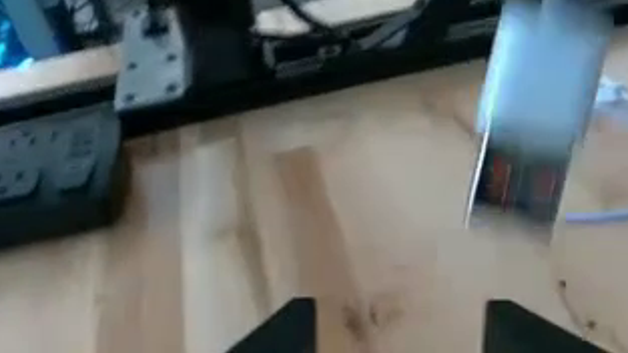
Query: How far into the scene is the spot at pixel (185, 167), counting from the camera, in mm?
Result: Around 431 millimeters
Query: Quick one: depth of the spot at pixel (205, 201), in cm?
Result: Around 39.6 centimeters
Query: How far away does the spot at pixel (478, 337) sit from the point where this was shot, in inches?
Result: Around 11.0 inches
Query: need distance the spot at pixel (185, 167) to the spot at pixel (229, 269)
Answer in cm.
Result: Around 11.1 centimeters
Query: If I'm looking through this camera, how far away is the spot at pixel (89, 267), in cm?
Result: Around 36.4 centimeters
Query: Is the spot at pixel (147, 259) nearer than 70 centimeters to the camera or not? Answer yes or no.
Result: Yes
